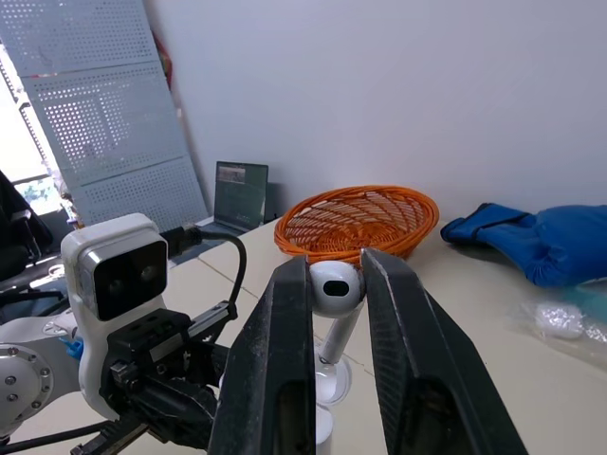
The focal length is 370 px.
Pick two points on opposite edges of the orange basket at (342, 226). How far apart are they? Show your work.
Actual span ≈ 27.5 cm
Edges: (276, 226), (434, 226)
Apparent span = 434 - 276 = 158 px
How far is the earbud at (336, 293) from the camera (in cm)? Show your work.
Actual span ≈ 1.5 cm
Edges: (334, 261), (339, 317)
Apparent span = √((339 - 334)² + (317 - 261)²) = 56 px
Depth = focal length · actual span / apparent span = 370 · 1.5 / 56 = 9.9 cm
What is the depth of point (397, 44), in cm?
63.8
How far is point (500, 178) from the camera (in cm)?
58.2
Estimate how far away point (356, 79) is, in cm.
73.2
